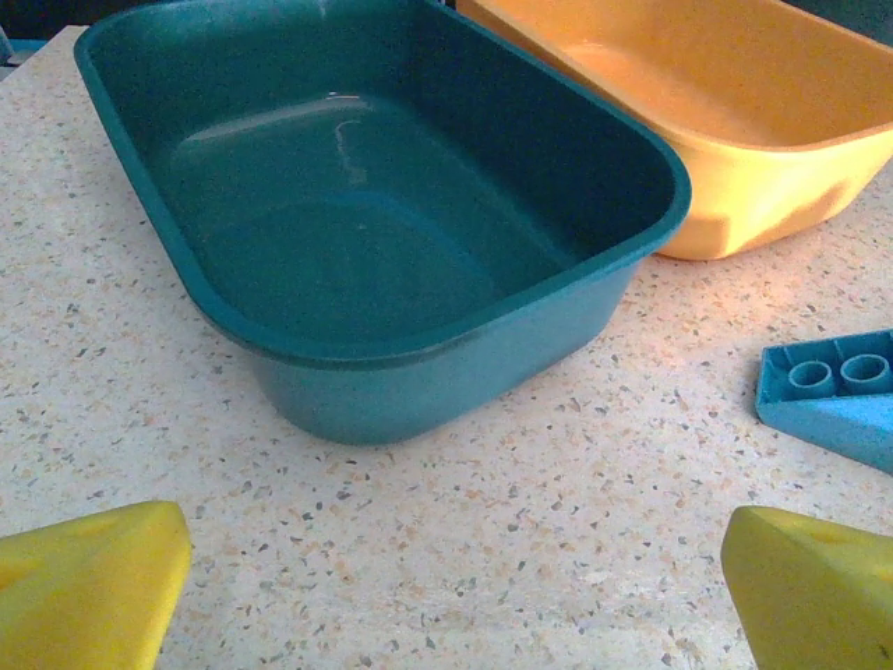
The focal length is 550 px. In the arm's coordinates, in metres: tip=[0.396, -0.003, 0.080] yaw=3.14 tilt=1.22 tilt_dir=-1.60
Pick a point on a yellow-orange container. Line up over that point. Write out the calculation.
Yellow-orange container: at (770, 98)
Spot straight below the gripper: (436, 639)
Error right in the image: about 0.187 m
Error up in the image: about 0.276 m
Image right, in the arm's axes = (cos(yaw), sin(yaw)) = (cos(3.14), sin(3.14)) = (-1.000, 0.002)
Image up, in the arm's axes = (-sin(yaw), cos(yaw)) = (-0.002, -1.000)
Move = error right * image right + error up * image up = 0.187 * (-1.000, 0.002) + 0.276 * (-0.002, -1.000) = (-0.188, -0.276) m
Target = tip + move = (0.396, -0.003) + (-0.188, -0.276) = (0.208, -0.279) m
Length of the move = sqrt((-0.188)^2 + (-0.276)^2) = 0.334 m
Lined up to begin with (within 0.02 m)? 0.334 >= 0.02, so no
